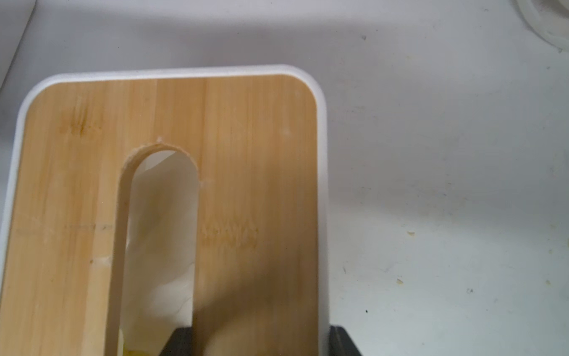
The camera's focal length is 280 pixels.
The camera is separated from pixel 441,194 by 22 cm.
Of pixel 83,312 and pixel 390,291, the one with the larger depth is pixel 390,291.
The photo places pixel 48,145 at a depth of 10 cm.
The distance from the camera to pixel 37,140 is 10 cm.
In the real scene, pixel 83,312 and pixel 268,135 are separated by 8 cm, point to point.
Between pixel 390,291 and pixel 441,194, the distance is 8 cm.
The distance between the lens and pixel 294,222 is 10 cm.
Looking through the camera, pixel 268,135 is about 10 cm away.
